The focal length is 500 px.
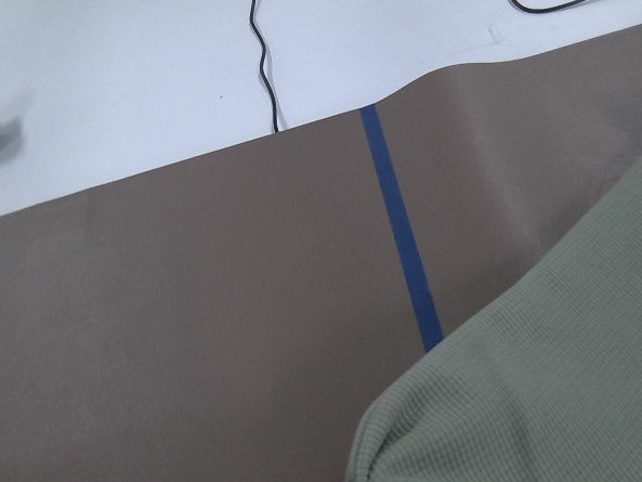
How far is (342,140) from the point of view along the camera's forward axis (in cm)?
30.7

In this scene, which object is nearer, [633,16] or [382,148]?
[382,148]

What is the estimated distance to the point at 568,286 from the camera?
219mm

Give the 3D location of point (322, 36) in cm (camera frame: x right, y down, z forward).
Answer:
(0.1, -20.8, 51.5)

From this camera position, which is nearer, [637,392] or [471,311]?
[637,392]

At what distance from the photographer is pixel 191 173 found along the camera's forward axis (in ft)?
1.067

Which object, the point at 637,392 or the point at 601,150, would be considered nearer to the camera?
the point at 637,392

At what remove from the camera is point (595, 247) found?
0.228m

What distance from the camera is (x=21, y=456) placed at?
0.853ft

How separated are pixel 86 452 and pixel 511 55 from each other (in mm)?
434

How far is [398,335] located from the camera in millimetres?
239

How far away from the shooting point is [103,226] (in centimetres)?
32.3

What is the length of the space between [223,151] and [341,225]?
4.04 inches

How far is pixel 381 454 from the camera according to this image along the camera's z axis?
0.595 feet

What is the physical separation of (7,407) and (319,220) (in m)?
0.200

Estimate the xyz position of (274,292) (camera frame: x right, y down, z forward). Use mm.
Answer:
(-25, 28, 268)

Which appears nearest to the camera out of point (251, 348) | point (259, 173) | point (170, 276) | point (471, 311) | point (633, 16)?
point (471, 311)

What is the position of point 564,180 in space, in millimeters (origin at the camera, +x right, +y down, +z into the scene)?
(125, -31, 256)

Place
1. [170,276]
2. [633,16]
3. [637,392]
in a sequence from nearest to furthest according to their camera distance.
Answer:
[637,392] < [170,276] < [633,16]

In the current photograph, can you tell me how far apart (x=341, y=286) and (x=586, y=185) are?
134mm

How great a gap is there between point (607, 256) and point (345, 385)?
13.3 cm

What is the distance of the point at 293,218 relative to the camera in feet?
0.945

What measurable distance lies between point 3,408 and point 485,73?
335 mm
